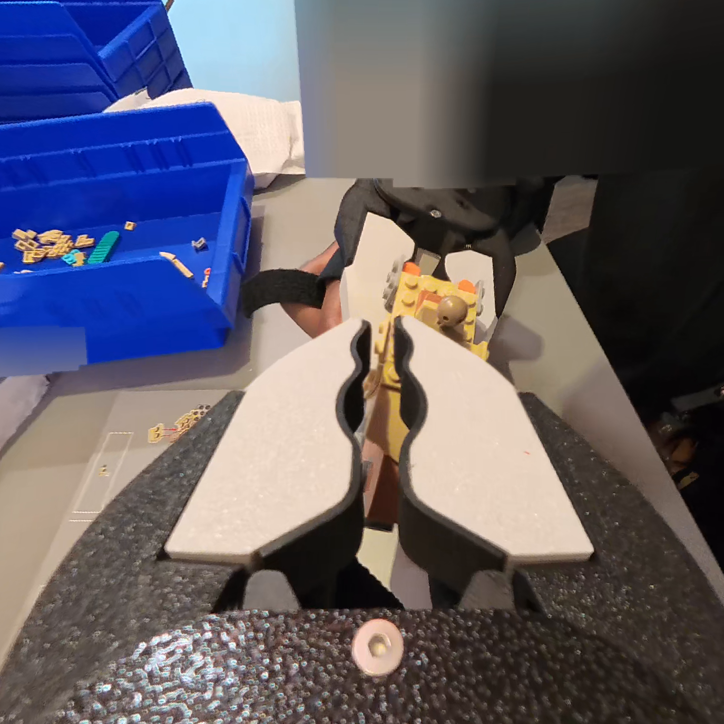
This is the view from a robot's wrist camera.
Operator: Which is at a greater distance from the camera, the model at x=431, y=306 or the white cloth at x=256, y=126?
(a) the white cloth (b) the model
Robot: a
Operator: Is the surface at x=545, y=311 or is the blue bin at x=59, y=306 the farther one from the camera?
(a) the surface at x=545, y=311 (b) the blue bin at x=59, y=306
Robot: a
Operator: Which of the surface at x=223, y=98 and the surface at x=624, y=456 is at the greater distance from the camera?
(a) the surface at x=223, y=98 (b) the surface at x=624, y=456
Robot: a
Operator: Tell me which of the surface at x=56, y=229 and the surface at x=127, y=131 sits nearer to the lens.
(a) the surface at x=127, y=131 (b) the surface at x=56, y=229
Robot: a
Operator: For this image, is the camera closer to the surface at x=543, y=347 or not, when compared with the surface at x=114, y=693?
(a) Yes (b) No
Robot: b
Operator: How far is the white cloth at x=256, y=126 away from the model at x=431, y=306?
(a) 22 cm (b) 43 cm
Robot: b
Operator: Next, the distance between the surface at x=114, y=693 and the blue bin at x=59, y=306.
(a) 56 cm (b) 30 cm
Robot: b
